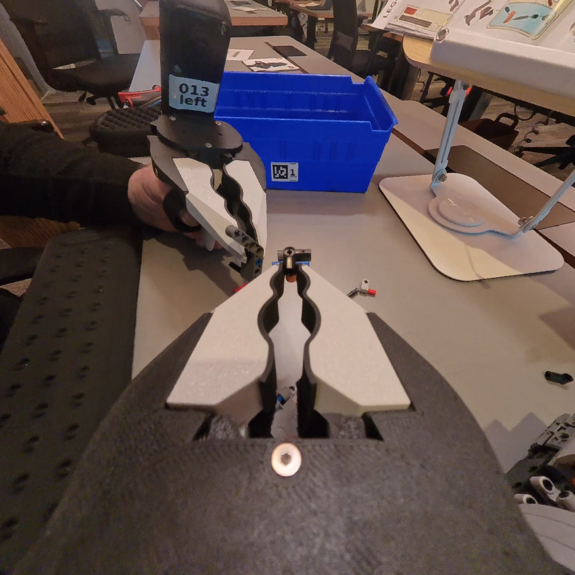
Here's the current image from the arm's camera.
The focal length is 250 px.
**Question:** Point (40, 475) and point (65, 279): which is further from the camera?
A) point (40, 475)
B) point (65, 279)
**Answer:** B) point (65, 279)

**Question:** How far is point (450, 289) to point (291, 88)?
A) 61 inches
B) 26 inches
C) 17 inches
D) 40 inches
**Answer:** C) 17 inches

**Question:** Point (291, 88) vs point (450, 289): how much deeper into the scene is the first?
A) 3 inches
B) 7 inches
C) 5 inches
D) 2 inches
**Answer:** B) 7 inches

